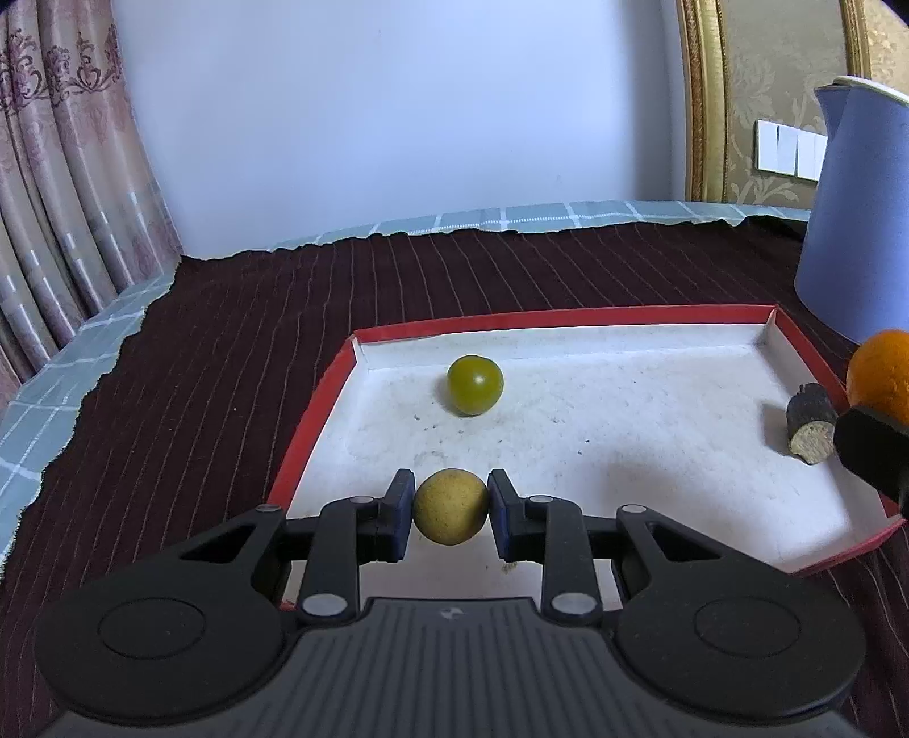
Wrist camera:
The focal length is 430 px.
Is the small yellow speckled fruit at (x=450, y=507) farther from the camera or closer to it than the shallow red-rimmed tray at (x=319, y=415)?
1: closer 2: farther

1

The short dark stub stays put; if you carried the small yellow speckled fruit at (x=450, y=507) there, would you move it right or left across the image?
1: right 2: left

1

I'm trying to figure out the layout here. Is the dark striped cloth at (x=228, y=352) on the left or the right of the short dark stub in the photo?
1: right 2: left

2

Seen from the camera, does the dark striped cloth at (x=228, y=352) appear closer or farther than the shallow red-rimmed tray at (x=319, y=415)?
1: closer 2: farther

2

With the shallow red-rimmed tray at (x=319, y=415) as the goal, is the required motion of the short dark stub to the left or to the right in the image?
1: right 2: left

2

